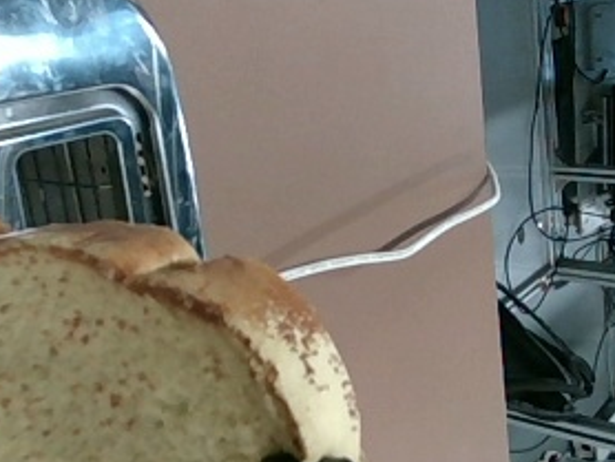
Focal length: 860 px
Which would the camera see as farther away: the point at (286,330) or the bread at (78,399)?
the bread at (78,399)
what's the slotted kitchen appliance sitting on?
a pinkish-brown tabletop
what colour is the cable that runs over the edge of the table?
white
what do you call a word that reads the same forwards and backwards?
a palindrome
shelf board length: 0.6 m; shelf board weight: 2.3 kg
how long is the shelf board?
the shelf board is 0.6 m long.
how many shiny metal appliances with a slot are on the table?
there is one.
